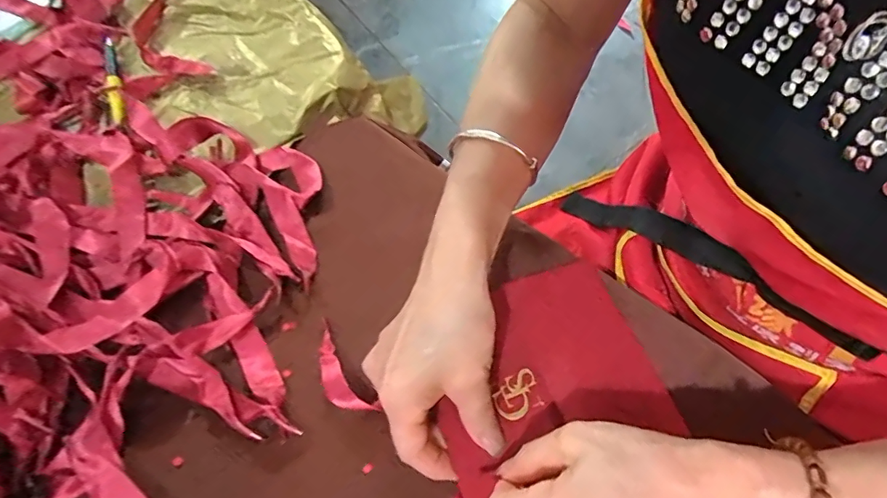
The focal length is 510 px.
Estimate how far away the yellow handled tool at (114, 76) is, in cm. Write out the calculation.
Opposite edges: (108, 37), (118, 127)
True span across the view ≈ 7.9 cm
Span in the image = √((118 - 108)² + (127 - 37)²) = 91 px
Depth = focal length · true span / span in the image = 510 · 7.9 / 91 = 44.3 cm
